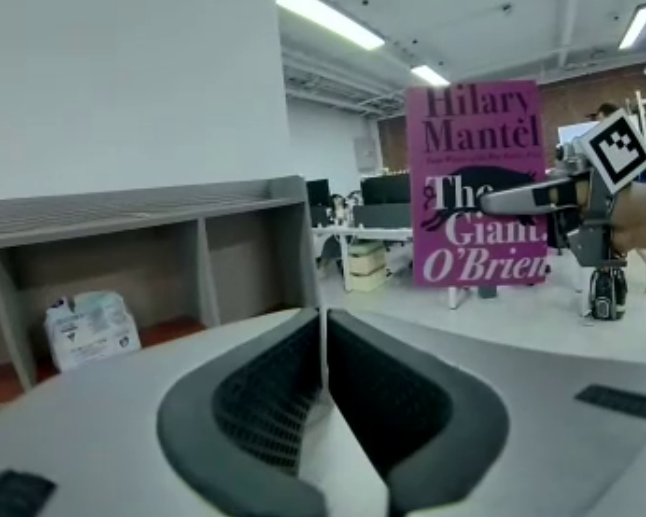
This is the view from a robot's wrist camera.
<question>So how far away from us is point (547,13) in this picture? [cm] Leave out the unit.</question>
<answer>181</answer>
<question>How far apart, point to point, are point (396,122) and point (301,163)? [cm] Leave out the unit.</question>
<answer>173</answer>
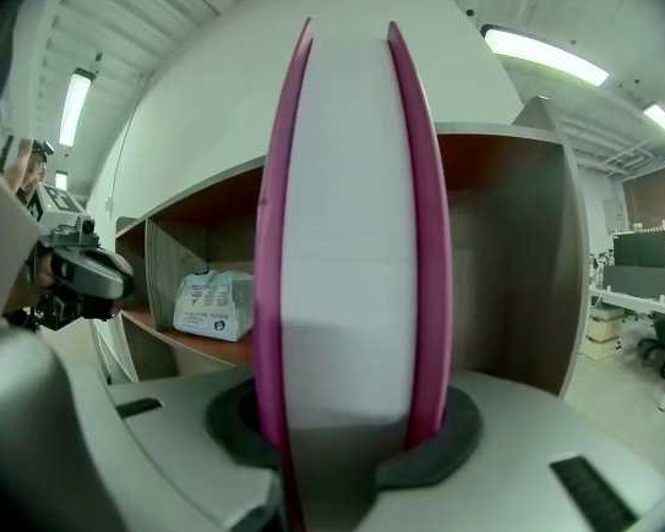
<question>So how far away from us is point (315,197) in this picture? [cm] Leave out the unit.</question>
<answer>6</answer>
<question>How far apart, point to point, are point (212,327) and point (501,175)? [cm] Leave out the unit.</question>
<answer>42</answer>
